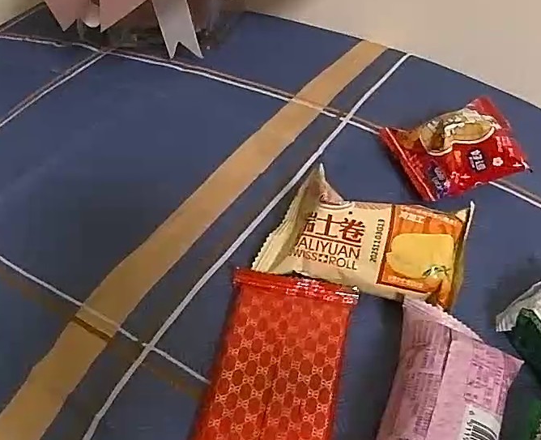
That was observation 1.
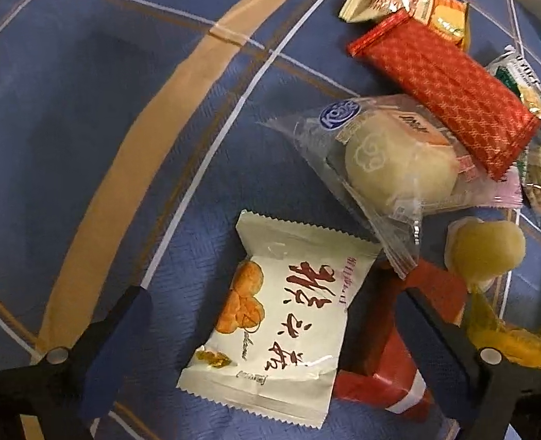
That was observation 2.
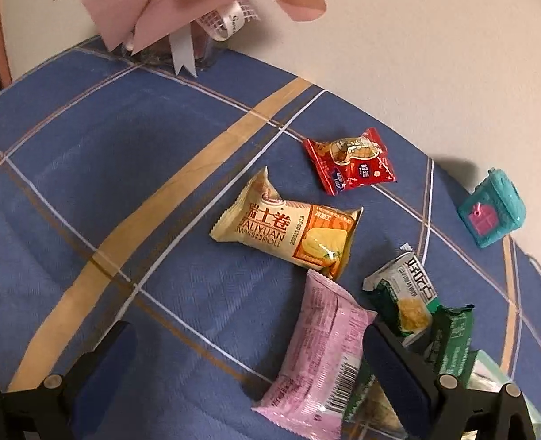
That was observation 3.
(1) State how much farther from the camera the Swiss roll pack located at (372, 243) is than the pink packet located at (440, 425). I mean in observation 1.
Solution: by 2.4 in
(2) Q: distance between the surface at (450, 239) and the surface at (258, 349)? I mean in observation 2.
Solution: Estimated: 4.8 in.
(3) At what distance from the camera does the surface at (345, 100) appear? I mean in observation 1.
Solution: Around 15.1 in.
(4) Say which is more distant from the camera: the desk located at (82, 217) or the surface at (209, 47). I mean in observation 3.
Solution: The surface at (209, 47).
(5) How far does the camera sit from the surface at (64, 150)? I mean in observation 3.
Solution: It's 8.3 in away.
